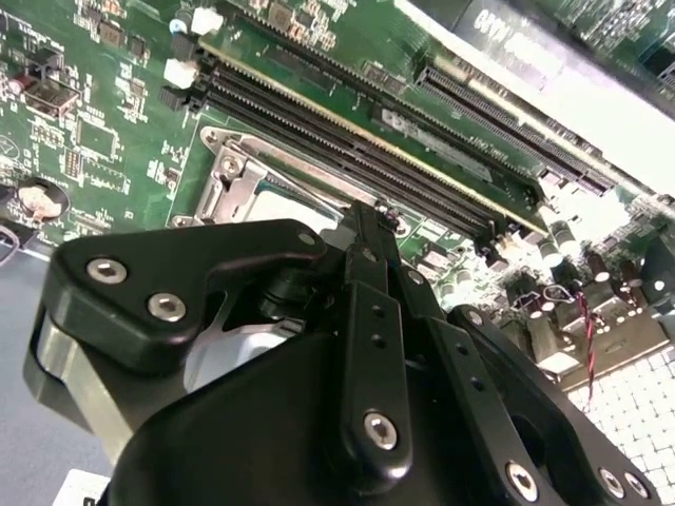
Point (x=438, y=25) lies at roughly 3.0 in from the camera.
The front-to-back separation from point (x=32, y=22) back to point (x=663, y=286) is 1.4 in.
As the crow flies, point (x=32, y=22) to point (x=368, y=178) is 5.4 in.
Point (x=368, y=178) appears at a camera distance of 7.0 in.
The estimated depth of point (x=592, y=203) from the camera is 7.0 in.
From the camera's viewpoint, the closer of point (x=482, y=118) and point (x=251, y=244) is point (x=251, y=244).
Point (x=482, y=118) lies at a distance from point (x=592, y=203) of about 2.8 in.
